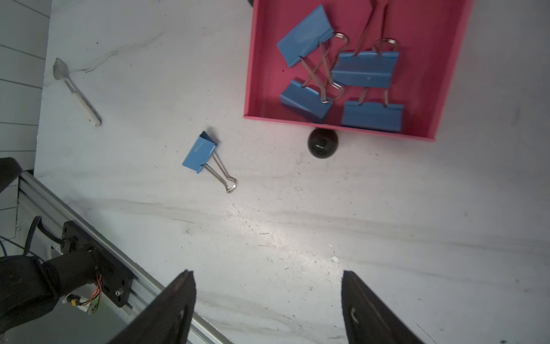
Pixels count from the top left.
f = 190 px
> Is the blue binder clip at [375, 116] still farther away than 5 cm along the line the tool tip is pointing? Yes or no?
yes
> How far must the arm move sideways so the gripper is aligned with the blue binder clip at [375, 116]?
9.7 cm to the right
